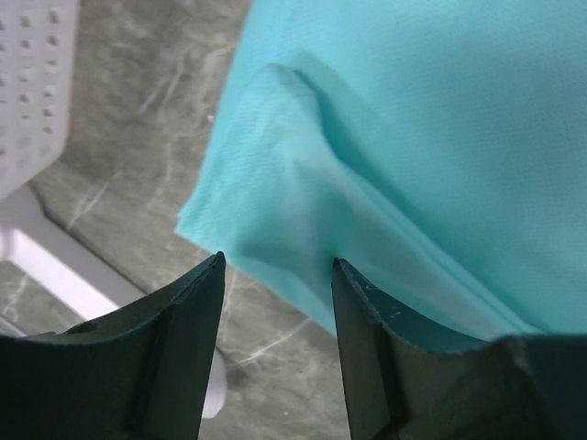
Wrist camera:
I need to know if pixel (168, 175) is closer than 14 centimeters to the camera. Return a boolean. false
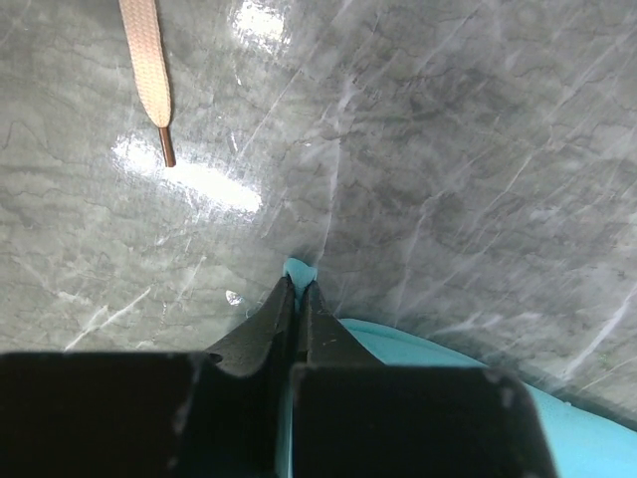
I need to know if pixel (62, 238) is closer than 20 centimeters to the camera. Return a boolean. true
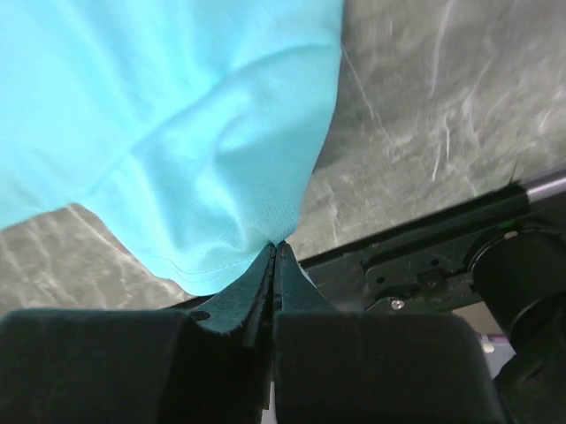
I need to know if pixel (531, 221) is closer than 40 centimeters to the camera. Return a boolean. true
